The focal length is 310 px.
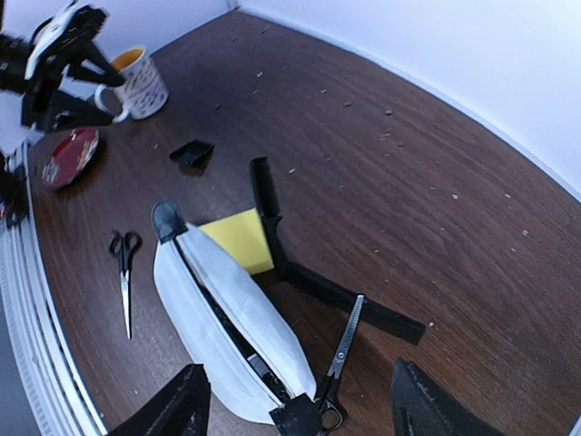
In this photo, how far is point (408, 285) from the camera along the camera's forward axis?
1.070 ft

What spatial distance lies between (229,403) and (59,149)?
0.63m

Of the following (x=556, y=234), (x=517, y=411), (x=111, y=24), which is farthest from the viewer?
(x=111, y=24)

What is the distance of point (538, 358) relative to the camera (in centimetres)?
25.5

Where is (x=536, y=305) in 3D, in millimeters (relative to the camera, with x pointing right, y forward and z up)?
(295, 286, -109)

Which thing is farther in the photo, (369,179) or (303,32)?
(303,32)

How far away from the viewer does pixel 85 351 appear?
32.4 centimetres

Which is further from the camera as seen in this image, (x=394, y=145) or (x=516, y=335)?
(x=394, y=145)

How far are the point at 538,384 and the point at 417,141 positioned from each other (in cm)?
37.1

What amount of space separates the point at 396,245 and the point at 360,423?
205 millimetres

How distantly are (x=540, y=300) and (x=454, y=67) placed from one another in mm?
383

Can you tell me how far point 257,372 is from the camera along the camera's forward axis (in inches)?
8.52

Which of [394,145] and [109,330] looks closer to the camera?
[109,330]

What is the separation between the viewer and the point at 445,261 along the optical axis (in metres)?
0.33

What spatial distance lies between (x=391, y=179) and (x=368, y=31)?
0.34m

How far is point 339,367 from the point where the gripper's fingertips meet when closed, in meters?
0.22

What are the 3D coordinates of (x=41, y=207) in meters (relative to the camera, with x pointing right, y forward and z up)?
(-0.502, 0.467, 0.017)

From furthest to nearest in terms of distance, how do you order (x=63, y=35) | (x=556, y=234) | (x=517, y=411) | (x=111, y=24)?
(x=111, y=24)
(x=556, y=234)
(x=517, y=411)
(x=63, y=35)

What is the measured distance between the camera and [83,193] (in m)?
0.46

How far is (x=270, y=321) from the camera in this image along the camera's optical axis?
0.799 ft

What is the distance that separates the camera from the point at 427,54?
45.5 centimetres

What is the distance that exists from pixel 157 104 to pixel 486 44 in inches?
22.85

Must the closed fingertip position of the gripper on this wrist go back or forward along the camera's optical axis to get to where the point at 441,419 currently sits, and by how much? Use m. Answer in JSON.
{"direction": "back", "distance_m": 0.036}

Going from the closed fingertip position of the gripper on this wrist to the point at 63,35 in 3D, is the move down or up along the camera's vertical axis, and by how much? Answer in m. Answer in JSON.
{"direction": "up", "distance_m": 0.200}

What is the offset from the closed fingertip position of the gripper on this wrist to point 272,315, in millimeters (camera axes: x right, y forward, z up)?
(-20, 159, -29)

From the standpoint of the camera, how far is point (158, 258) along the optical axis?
0.872 feet

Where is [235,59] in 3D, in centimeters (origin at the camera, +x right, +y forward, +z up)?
(-12.7, 59.3, 33.4)
